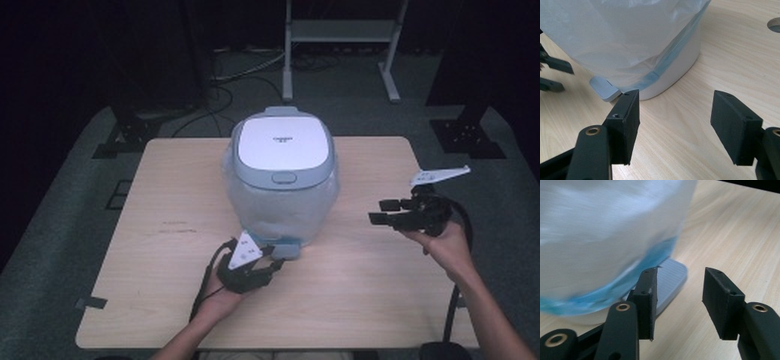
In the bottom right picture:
Report the depth value at the spot at (604, 237).
9.1 cm
What's the camera's distance to the spot at (735, 196)?
36.4 cm
Is the spot at (722, 282) more remote from the camera than the spot at (700, 339)? (Y/N)
N
How far into the scene is the spot at (687, 193), counting from the camera?
13.1 cm
